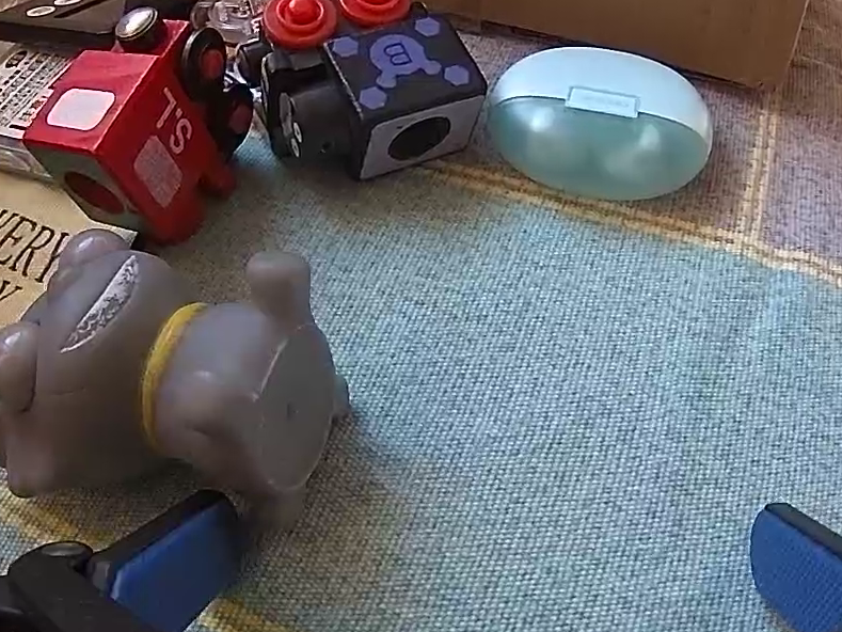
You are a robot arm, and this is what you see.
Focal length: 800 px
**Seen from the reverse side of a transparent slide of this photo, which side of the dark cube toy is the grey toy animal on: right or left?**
Right

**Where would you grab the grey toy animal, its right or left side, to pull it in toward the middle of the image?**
Right

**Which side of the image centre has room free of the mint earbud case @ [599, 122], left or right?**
Left

